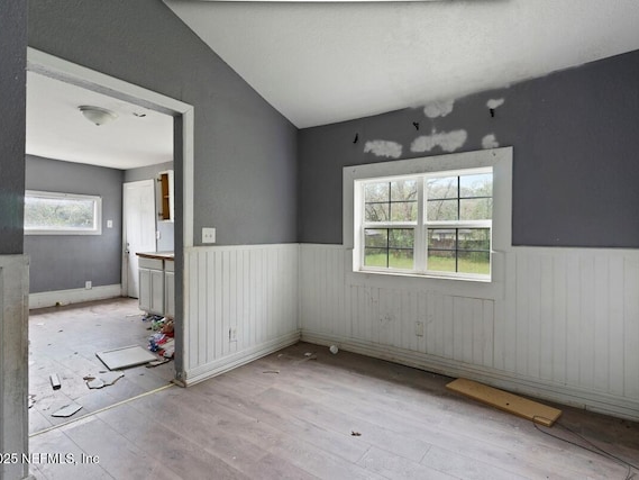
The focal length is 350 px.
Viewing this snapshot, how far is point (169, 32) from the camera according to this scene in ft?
9.05

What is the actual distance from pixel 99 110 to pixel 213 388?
114 inches

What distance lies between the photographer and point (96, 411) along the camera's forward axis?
250 centimetres

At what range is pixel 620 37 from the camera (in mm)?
2206

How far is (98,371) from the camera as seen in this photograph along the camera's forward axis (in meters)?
3.19

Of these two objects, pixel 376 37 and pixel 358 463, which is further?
pixel 376 37

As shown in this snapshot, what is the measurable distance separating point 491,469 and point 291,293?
2.58m

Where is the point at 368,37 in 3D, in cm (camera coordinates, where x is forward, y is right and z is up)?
(262, 38, 153)

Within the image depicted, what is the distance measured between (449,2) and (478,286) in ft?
6.89

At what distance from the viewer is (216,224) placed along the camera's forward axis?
10.4 ft

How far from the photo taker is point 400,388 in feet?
9.29

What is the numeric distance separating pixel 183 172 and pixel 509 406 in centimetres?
305

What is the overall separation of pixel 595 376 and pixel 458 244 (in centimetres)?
137

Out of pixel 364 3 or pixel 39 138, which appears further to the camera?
pixel 39 138

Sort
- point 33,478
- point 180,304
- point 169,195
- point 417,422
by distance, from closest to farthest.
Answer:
point 33,478
point 417,422
point 180,304
point 169,195

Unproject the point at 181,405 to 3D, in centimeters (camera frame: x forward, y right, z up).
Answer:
(259, -100, -120)

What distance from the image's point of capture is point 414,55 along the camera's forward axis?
2.67 meters

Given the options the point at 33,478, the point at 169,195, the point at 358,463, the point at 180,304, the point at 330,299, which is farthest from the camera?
the point at 169,195

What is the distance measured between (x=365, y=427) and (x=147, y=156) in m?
5.18

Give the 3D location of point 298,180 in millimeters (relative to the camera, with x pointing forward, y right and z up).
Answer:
(4109, -243, 697)

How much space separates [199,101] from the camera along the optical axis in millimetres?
2992

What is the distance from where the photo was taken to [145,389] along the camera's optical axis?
112 inches

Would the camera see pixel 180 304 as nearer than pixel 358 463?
No
